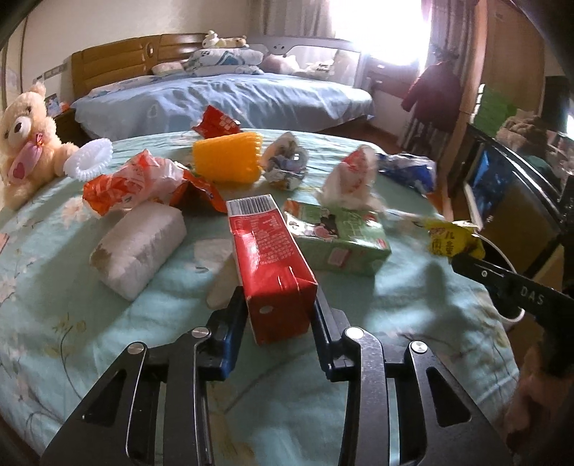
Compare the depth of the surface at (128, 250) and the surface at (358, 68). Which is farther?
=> The surface at (358, 68)
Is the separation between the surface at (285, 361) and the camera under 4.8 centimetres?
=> No
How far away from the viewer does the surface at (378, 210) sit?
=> 18.9 centimetres
